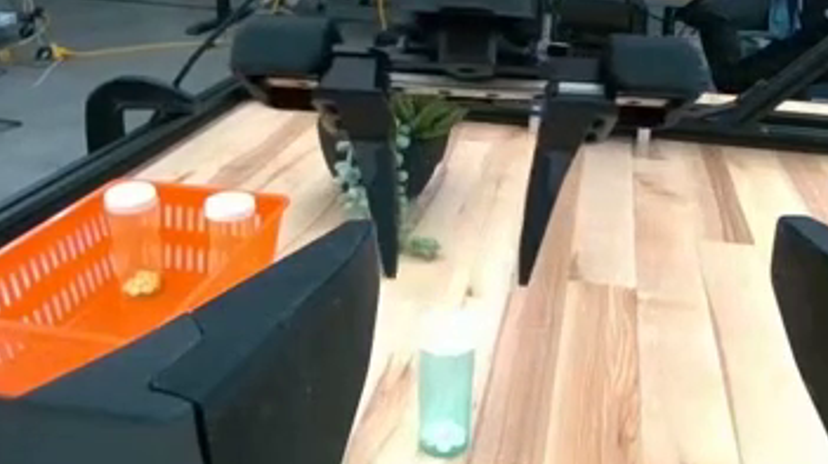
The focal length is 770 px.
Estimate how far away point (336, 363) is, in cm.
8.7
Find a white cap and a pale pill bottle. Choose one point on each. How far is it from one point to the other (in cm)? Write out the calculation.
White cap: at (230, 206), depth ≈ 41.9 cm
Pale pill bottle: at (128, 203), depth ≈ 42.1 cm
Difference in the image plane ≈ 5.7 cm
Depth difference = 42.1 − 41.9 = 0.2 cm
Distance = √(difference in the image plane² + depth difference²) = √(5.7² + 0.2²) = 5.7 cm
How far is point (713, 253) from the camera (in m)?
0.540
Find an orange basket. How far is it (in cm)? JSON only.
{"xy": [15, 340], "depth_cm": 32.4}
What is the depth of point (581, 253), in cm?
52.8
